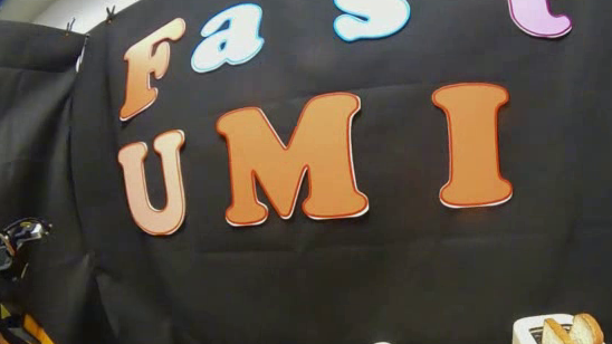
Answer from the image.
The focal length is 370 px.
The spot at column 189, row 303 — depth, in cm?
Roughly 92.2 cm.
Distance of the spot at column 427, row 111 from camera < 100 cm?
Yep.
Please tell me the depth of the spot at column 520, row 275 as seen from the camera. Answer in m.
0.628 m or so.
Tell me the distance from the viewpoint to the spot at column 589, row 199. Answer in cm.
Looks like 58.4 cm.
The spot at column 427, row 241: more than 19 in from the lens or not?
Yep.
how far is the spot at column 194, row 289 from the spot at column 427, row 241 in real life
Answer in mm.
Close to 641 mm.
